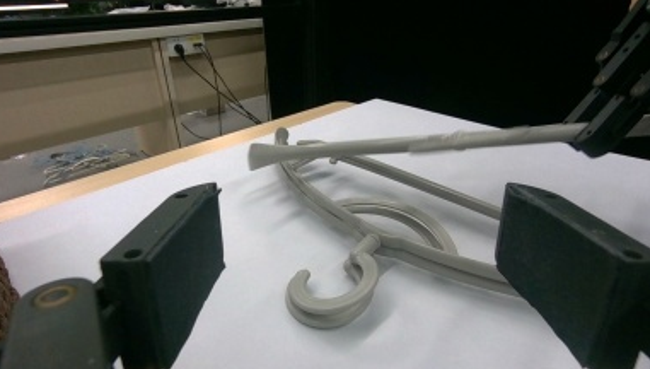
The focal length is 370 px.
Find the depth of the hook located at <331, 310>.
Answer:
24.2 cm.
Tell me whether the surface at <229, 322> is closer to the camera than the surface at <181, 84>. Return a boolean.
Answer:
True
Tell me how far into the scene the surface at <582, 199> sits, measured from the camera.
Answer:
38.4 cm.
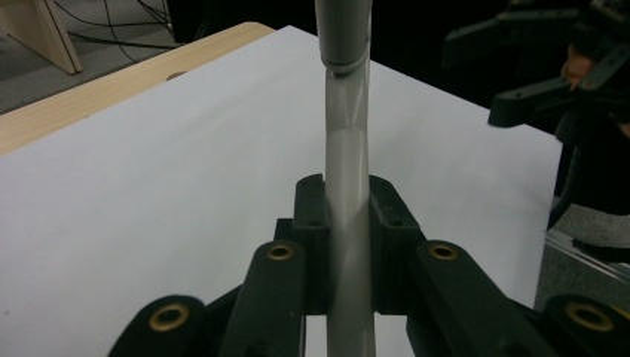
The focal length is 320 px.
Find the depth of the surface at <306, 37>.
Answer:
58.1 cm.
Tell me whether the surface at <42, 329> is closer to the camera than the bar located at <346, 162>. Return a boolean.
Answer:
False
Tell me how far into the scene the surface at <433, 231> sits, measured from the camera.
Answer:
33.4 cm.
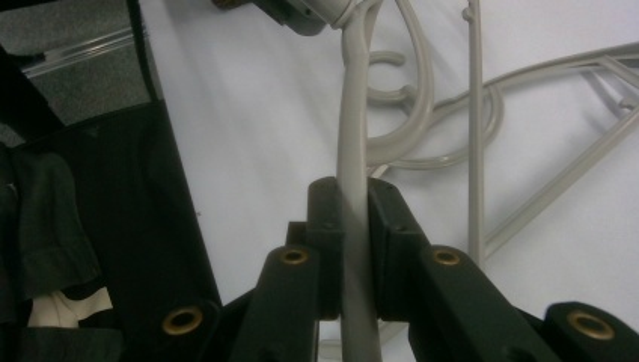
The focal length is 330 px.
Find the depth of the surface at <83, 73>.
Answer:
121.2 cm.
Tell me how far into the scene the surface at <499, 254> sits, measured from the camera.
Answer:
22.7 cm.
